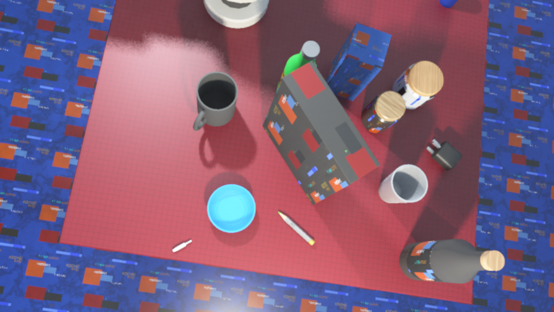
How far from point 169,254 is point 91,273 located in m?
0.959

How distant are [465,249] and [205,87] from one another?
0.573 m

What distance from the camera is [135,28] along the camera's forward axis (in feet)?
3.586

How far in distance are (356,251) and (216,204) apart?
0.304 meters

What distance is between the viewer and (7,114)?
189.9 cm

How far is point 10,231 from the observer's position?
5.965 feet

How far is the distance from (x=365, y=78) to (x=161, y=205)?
0.473 metres

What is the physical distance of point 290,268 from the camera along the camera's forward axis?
103.4 cm

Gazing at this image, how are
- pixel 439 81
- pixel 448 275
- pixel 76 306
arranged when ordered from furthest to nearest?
pixel 76 306 > pixel 439 81 > pixel 448 275

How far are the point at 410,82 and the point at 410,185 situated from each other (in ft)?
0.688

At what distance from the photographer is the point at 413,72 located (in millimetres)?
1052

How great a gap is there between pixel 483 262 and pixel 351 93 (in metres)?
0.450

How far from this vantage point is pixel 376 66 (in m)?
0.938

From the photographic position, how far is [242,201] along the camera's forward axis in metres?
1.043

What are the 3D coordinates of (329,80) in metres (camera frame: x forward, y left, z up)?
(1.075, -0.109, 0.158)

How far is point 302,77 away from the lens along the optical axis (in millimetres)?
808

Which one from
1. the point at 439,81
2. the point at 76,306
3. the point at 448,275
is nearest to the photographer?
the point at 448,275

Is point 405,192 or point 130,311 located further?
point 130,311

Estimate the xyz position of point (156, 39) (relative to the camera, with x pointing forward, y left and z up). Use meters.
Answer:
(1.094, 0.257, 0.248)

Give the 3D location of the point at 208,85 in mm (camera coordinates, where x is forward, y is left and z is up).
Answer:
(1034, 137, 142)

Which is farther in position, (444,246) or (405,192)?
(405,192)

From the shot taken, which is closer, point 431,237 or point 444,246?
point 444,246

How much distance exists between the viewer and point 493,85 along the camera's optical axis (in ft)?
7.191
